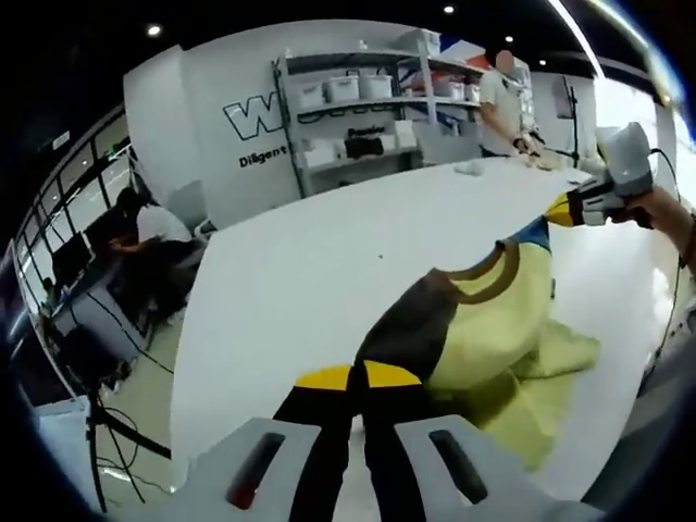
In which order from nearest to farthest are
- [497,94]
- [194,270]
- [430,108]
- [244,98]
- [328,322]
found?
1. [328,322]
2. [497,94]
3. [194,270]
4. [244,98]
5. [430,108]

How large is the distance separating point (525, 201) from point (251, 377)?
0.922 m

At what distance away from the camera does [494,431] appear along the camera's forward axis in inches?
6.12

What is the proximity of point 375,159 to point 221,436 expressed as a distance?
9.069 feet

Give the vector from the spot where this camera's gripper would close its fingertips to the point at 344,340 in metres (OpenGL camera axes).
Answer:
(-0.011, -0.068, -0.207)

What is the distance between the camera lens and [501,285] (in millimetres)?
201

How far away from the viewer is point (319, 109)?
1.656 m

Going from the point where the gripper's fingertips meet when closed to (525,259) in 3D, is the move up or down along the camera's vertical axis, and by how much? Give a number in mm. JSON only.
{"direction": "up", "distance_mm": 53}

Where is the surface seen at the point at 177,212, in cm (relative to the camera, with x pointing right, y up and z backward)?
(-152.1, 42.3, -154.6)

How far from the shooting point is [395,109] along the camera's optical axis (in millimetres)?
2516

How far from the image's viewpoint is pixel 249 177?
2.206 metres

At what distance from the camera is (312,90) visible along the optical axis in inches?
63.08

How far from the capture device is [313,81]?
1957 mm

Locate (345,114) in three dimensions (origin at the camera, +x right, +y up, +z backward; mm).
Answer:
(-92, 1720, -2320)

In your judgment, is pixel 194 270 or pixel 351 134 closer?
pixel 194 270

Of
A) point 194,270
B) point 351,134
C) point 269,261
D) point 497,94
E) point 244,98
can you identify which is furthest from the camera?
point 351,134

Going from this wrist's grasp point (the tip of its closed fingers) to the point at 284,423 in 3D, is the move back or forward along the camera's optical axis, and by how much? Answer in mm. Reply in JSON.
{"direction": "back", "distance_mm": 65}

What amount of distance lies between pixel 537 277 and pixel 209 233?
197.8 cm

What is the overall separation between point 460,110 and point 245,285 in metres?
3.877

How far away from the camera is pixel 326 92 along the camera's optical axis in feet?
5.556

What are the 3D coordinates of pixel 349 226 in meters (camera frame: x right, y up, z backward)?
(-0.010, 0.098, -0.651)

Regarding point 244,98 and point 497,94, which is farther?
point 244,98

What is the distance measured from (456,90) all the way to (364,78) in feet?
4.382

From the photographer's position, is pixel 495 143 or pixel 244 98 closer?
pixel 495 143

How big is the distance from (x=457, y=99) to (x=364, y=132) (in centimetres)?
130.1

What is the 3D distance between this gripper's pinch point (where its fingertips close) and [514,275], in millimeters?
191

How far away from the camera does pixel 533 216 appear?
0.539 m
